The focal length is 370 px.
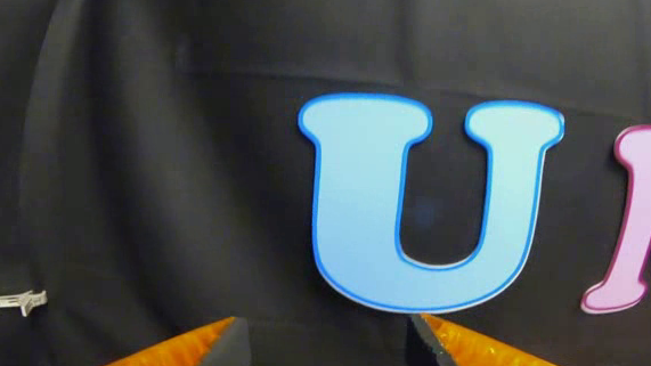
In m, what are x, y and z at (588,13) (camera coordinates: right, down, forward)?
(0.360, -0.250, 0.346)

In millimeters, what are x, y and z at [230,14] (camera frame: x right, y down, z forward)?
(-134, -266, 448)

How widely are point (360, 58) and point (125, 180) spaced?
1.299 ft

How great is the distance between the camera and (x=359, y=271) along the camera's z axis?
0.442 meters

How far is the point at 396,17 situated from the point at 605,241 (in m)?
0.434

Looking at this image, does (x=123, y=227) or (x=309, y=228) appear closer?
(x=309, y=228)

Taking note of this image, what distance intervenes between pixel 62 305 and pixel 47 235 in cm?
15.8

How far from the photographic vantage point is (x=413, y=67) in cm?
40.9

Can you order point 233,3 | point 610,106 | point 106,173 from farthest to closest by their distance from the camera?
point 106,173 → point 233,3 → point 610,106

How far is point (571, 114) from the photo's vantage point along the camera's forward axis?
0.372 metres

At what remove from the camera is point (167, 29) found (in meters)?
0.470

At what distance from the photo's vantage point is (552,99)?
1.234 feet

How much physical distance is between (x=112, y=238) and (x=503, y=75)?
24.91 inches

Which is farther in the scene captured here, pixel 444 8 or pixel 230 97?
pixel 230 97

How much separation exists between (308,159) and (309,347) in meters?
0.297

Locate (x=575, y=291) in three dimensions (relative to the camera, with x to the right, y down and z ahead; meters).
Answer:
(0.332, 0.174, 0.387)

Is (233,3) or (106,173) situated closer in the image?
(233,3)

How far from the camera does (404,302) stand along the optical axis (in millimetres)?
433

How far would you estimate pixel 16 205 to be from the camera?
47.3 cm

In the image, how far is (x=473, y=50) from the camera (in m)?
0.391

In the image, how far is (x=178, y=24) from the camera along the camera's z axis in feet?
1.528

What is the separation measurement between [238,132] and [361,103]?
0.542ft

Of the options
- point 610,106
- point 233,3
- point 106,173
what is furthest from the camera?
point 106,173
